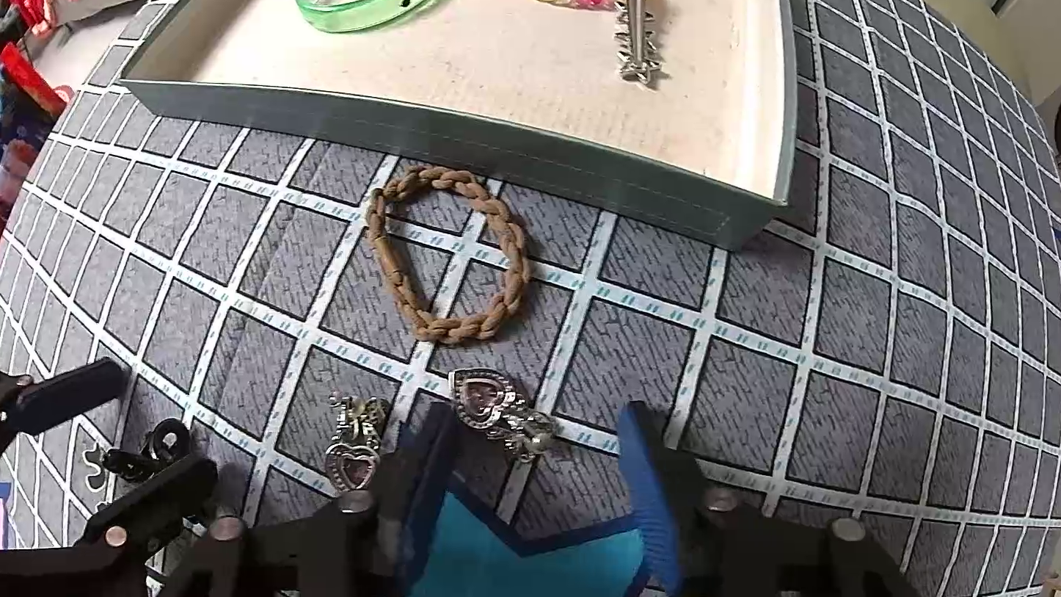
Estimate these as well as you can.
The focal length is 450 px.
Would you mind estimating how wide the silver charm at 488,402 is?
~16 millimeters
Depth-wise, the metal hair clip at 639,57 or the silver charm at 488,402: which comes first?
the silver charm
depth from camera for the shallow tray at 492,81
~144 millimeters
